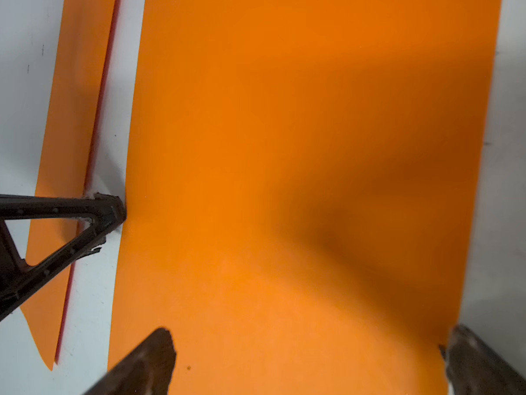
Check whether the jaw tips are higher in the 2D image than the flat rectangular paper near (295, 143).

no

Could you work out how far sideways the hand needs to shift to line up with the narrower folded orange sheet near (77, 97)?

left 19.2 cm

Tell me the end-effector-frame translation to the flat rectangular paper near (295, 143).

left 0.6 cm, then up 4.1 cm, then forward 6.1 cm

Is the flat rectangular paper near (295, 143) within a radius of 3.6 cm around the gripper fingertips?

no

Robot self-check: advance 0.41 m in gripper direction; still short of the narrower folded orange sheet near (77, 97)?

no

